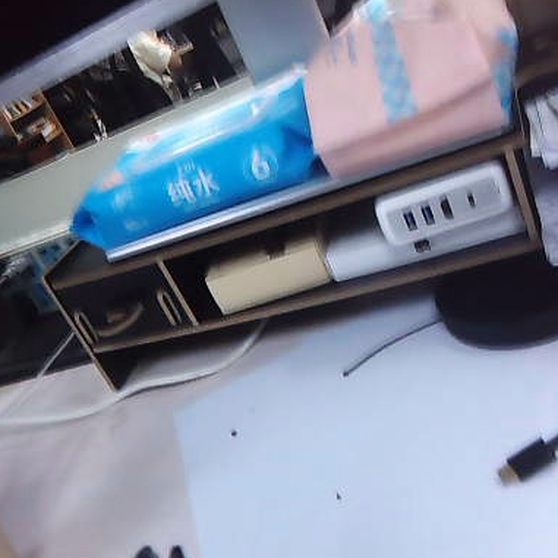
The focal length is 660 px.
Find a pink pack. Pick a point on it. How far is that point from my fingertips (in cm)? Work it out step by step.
Where the fingertips would meet: pixel (165, 556), depth ≈ 9.6 cm
Pink pack: pixel (410, 79), depth ≈ 37.5 cm
Forward = object depth - fingertip depth = 37.5 - 9.6 = 27.9 cm
Right of the fingertips ≈ 11.1 cm
Down from the fingertips ≈ -15.9 cm
Total distance = √(forward² + right² + down²) = √(27.9² + 11.1² + (-15.9)²) = 34.0 cm
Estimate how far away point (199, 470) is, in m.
0.429
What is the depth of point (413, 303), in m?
0.481
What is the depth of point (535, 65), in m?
0.449
